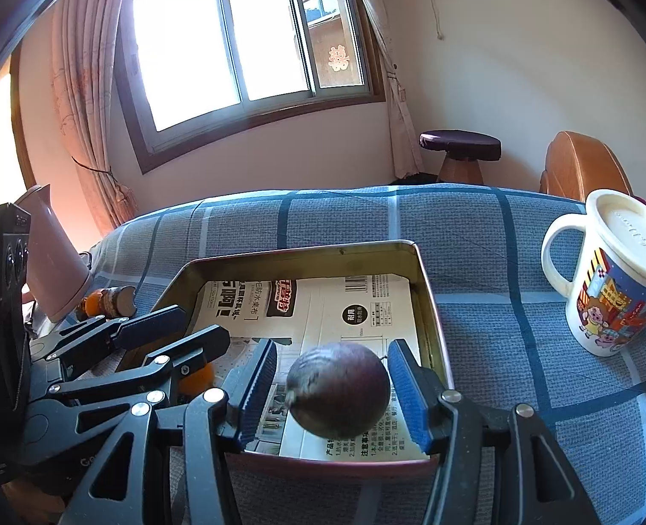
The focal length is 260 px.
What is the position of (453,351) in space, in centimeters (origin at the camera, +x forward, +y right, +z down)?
(15.4, 8.9, 5.9)

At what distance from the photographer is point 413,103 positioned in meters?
1.957

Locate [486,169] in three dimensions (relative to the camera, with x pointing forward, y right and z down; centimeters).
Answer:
(184.5, 140.0, -82.9)

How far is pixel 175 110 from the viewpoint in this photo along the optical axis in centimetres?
97.3

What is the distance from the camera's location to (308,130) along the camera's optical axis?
4.810 ft

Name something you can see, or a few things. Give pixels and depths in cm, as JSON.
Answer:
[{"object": "purple fruit", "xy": [337, 390], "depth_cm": 9.7}]

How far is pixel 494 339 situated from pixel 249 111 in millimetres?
1486

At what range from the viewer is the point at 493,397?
0.118 meters

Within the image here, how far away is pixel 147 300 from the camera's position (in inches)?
10.42

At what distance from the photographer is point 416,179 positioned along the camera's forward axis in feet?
7.106

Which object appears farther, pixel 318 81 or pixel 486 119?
pixel 486 119

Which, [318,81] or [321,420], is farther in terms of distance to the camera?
[318,81]

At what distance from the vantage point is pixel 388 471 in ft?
0.235

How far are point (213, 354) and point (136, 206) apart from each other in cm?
103.8

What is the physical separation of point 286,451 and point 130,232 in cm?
39.9

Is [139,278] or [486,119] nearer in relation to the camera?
[139,278]

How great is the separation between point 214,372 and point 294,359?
63mm

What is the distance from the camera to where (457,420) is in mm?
59
